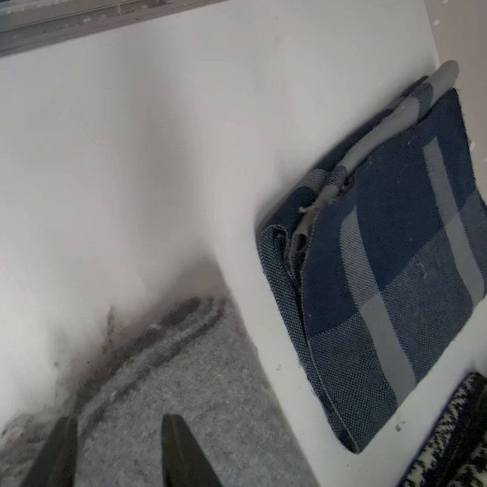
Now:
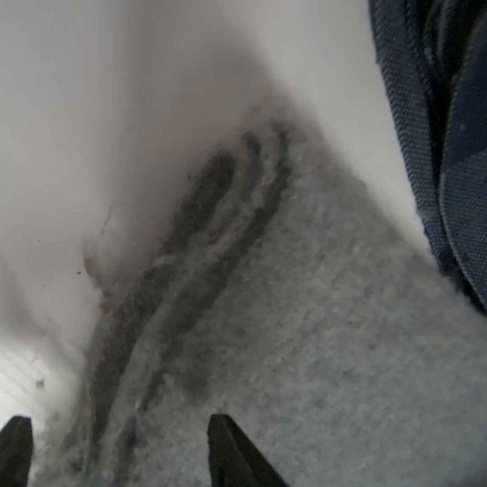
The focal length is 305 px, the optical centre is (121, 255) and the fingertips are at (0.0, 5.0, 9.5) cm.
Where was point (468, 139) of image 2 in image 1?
[316, 323]
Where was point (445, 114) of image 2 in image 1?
[300, 307]
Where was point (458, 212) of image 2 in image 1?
[324, 367]
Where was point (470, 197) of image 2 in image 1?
[329, 359]
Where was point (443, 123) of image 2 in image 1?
[301, 312]
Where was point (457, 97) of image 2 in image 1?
[302, 299]
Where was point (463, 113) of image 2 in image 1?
[309, 308]
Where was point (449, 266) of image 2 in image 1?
[326, 405]
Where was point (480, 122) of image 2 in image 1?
[321, 314]
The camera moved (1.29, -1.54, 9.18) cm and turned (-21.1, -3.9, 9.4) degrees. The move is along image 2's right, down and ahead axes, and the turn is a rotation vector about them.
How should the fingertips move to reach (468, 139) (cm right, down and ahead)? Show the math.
Same point in image 1: (316, 323)
Lens distortion: small
Corrected for the turn = (316, 323) rotated by (21.1, 3.9, -9.4) degrees = (348, 174)
Parallax in x = 348 - 468 = -120 px
Pixels from centre = 348 - 121 = 227 px
Depth = (focal length * move right - pixels from centre * move ahead) / parallax = (305 * 1.29 - 227 * 9.18) / (-120) = (393.45 - 2083.86) / (-120) = -1690.41 / (-120) = 14.1 cm
Right of the camera ≈ 16.1 cm
Down from the camera ≈ -5.0 cm
Offset = (right, down, depth) - fingertips = (16.1, -5.0, 14.1) - (0.0, 5.0, 9.5) = (16.1, -10.0, 4.6) cm
Between the fingers? no
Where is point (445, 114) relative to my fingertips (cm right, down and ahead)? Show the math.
Same point in image 1: (300, 307)
Lens distortion: small
Corrected for the turn = (300, 307) rotated by (21.1, 3.9, -9.4) degrees = (331, 159)
Parallax in x = 331 - 445 = -114 px
Pixels from centre = 331 - 121 = 210 px
Depth = (focal length * move right - pixels from centre * move ahead) / parallax = (305 * 1.29 - 210 * 9.18) / (-114) = (393.45 - 1927.8) / (-114) = -1534.35 / (-114) = 13.5 cm
Right of the camera ≈ 14.4 cm
Down from the camera ≈ -5.8 cm
Offset = (right, down, depth) - fingertips = (14.4, -5.8, 13.5) - (0.0, 5.0, 9.5) = (14.4, -10.8, 4.0) cm
Between the fingers? no
